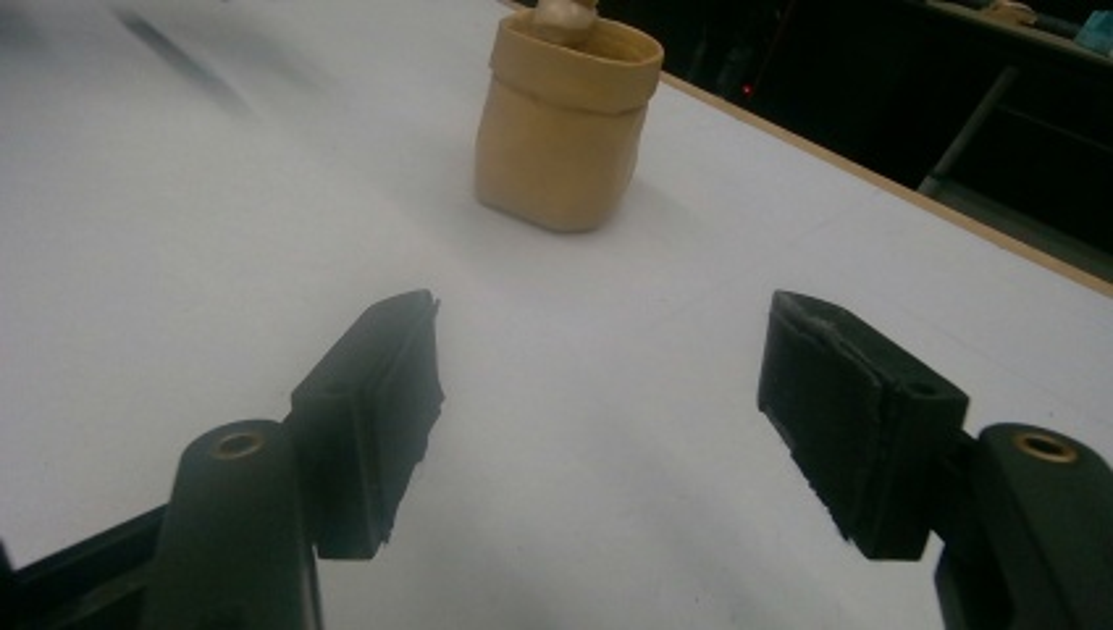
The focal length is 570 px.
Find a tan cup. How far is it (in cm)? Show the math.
Pixel: (570, 95)
Opposite edges: (540, 224), (580, 44)
Apparent span = √((580 - 540)² + (224 - 44)²) = 184 px
Real span ≈ 7.5 cm
Depth = focal length · real span / apparent span = 570 · 7.5 / 184 = 23.2 cm
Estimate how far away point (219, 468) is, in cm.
6.1
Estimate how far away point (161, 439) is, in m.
0.142
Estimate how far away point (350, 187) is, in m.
0.252
